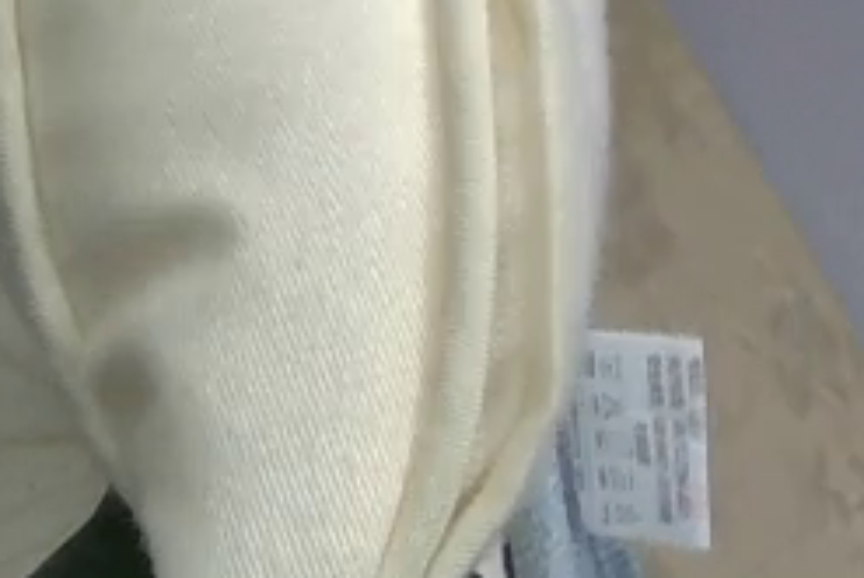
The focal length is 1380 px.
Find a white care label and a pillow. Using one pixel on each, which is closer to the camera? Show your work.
White care label: pixel (648, 436), depth ≈ 56.0 cm
Pillow: pixel (190, 152), depth ≈ 9.4 cm
Depths: 9.4 < 56.0
Closer: pillow
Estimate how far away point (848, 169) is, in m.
0.68
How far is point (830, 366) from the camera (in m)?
0.68
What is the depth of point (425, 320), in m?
0.09
